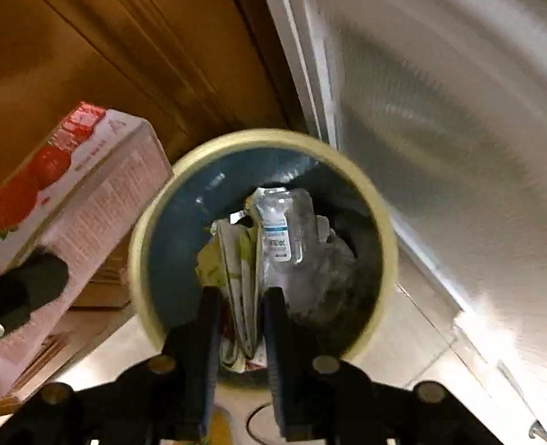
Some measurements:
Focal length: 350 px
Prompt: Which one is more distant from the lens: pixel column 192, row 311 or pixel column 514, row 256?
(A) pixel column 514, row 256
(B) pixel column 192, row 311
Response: (B)

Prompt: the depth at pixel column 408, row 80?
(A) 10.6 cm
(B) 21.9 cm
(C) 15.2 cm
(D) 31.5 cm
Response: (C)

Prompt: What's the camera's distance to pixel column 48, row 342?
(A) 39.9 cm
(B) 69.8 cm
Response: (A)

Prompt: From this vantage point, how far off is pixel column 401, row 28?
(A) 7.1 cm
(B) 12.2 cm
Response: (B)

